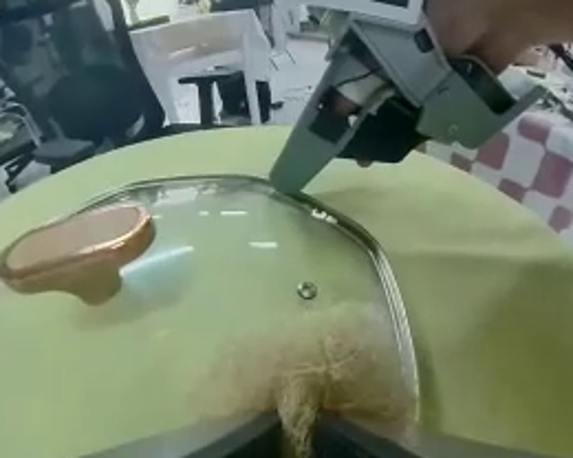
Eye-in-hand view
Camera distance of pixel (x=521, y=78), in centimetres?
Answer:
The camera is 17.3cm from pixel (x=521, y=78).
What's the depth to pixel (x=135, y=428), in centimetres?
Answer:
Looks like 13.3cm.
Checking: how far is pixel (x=532, y=241) from my camera right now, in centimetres?
Answer:
Looks like 20.7cm.
Does pixel (x=558, y=29) appear deeper in the image than pixel (x=256, y=36)? Return a boolean.
Answer:
false
Taking 11cm as the threshold, is pixel (x=278, y=276) beyond it from the camera? Return a boolean.
Answer:
true
Camera distance of pixel (x=254, y=29), in centimetres?
Answer:
It's about 168.7cm away.
Estimate the distance that separates pixel (x=278, y=276) and pixel (x=135, y=428). Use centimetres.
Answer:
Approximately 11.5cm.
Between pixel (x=256, y=36) and pixel (x=254, y=29), how far is it, in centimetres?
Answer:
Approximately 3.9cm.
